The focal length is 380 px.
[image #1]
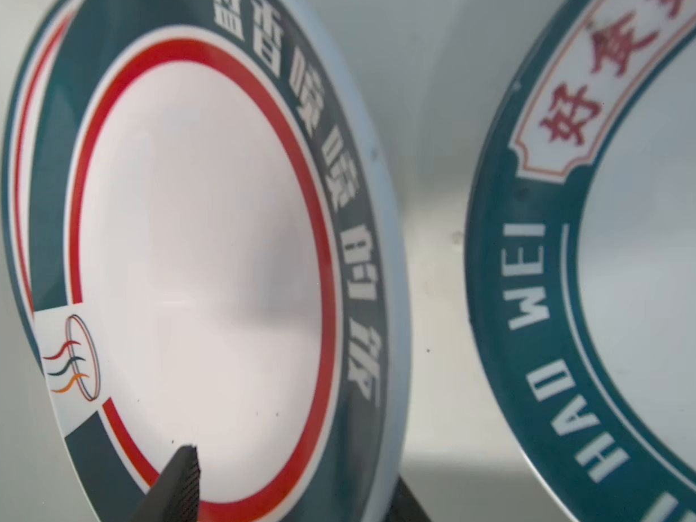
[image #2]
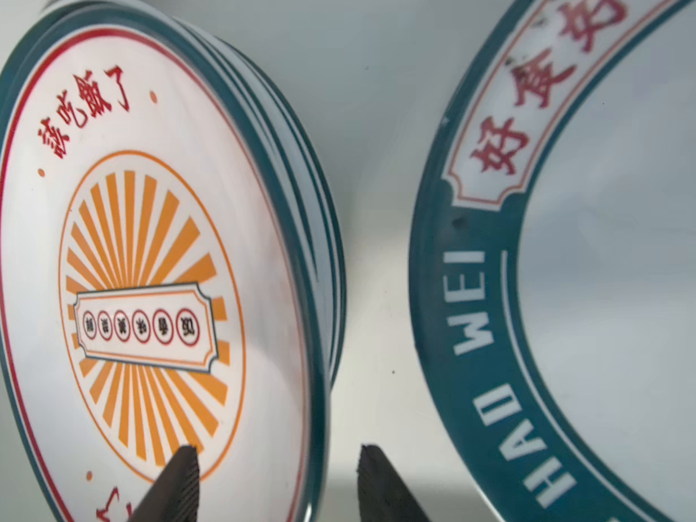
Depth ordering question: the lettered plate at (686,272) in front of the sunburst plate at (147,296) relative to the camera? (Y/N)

Y

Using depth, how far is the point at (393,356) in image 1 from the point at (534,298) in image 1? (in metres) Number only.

0.064

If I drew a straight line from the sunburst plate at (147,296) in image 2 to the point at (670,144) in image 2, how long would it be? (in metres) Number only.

0.155

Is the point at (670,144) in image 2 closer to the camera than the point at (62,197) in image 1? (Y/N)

Y

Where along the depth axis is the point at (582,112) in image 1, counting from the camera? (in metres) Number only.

0.109

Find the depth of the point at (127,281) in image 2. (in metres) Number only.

0.134

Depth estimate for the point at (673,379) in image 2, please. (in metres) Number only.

0.111

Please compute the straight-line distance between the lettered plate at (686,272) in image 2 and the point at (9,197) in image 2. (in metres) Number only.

0.237

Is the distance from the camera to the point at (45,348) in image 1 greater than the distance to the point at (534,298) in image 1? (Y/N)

Y

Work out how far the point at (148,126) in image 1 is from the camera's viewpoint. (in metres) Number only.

0.138

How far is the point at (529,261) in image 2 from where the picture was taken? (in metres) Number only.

0.116

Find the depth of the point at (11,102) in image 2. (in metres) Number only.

0.129

